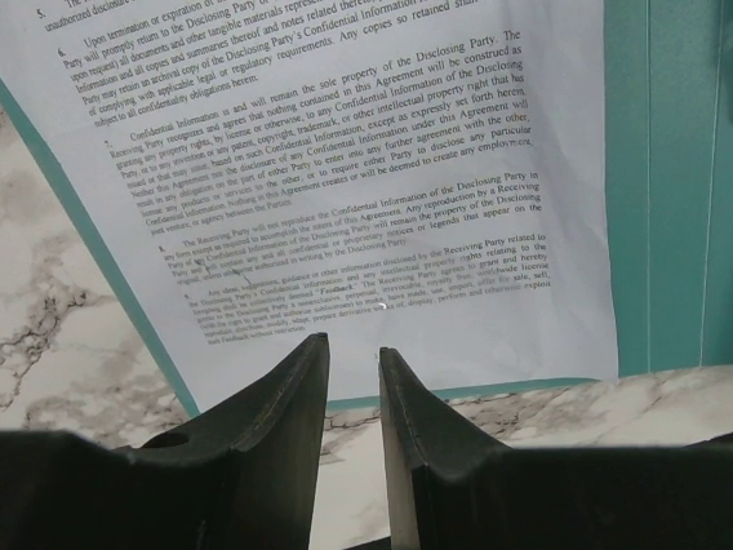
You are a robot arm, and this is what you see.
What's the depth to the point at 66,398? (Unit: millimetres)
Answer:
287 millimetres
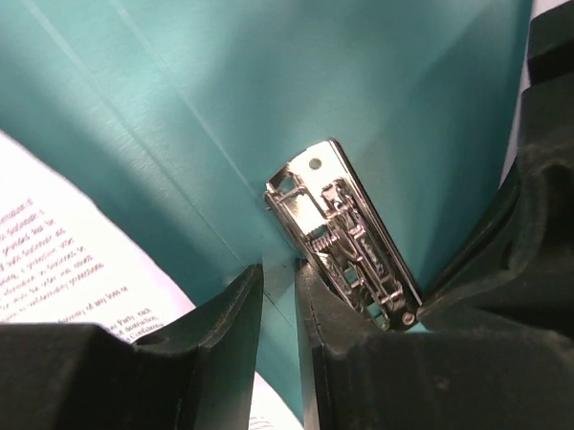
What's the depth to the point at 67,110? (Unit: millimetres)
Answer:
120 millimetres
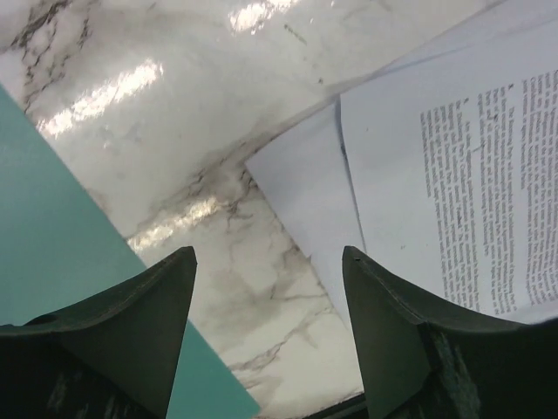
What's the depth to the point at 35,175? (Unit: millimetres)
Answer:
173 millimetres
